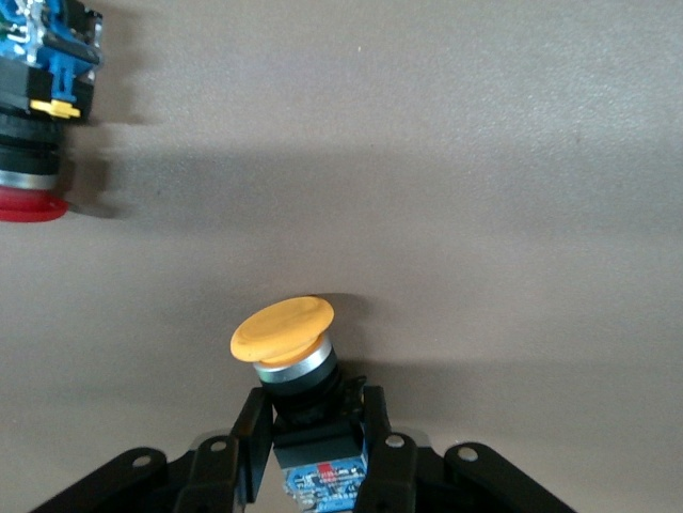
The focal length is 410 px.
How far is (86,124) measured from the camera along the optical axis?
0.16 m

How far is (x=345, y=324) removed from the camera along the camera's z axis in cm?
16.6

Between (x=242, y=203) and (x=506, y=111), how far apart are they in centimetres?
10.0

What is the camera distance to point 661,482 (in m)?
0.17

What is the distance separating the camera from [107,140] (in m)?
0.16

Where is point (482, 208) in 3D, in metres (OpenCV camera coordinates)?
(0.050, -0.018, 0.149)

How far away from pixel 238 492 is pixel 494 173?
0.416ft

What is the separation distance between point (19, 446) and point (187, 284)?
5.22 inches

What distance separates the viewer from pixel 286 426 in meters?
0.15

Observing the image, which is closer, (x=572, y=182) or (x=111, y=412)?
(x=572, y=182)

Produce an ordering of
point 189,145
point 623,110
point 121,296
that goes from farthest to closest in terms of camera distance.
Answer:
point 121,296, point 189,145, point 623,110

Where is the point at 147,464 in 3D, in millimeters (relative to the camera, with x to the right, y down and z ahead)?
(-51, 54, 107)

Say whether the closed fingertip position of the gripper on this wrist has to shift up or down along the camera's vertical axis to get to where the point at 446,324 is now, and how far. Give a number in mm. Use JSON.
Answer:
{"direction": "up", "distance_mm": 34}

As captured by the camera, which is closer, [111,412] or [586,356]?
[586,356]

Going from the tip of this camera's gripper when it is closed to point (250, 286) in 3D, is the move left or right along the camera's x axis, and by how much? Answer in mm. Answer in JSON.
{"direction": "left", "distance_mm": 27}

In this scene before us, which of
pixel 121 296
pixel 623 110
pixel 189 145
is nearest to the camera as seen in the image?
pixel 623 110

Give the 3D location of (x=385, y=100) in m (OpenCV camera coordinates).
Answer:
(0.015, -0.055, 0.143)

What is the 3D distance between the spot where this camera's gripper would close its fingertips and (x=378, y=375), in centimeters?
2.8

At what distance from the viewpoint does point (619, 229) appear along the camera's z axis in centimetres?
14.5

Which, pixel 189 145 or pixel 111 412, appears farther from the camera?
pixel 111 412

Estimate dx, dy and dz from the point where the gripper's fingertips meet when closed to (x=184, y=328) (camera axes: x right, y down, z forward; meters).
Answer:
(-0.058, -0.030, 0.012)

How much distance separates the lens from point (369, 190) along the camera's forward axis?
15.2 centimetres

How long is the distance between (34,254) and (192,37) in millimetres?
115

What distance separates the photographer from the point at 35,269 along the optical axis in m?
0.18

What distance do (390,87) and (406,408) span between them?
12.6 centimetres

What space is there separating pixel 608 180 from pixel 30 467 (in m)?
0.29

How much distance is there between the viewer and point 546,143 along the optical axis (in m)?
0.14
